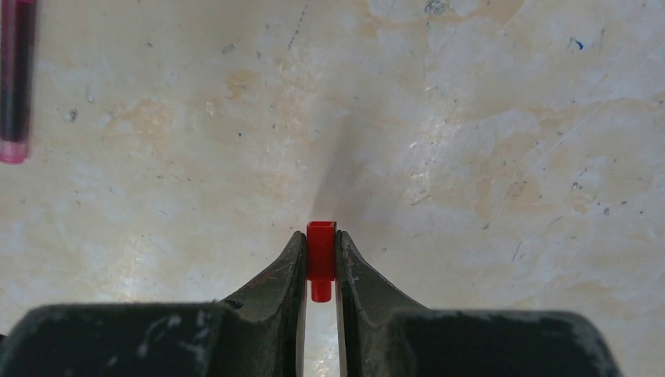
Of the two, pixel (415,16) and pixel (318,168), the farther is pixel (318,168).
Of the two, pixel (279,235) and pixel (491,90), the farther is pixel (279,235).
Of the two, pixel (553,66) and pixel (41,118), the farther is pixel (41,118).
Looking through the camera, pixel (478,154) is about 15 cm away.
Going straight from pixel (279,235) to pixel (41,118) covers 13 cm.
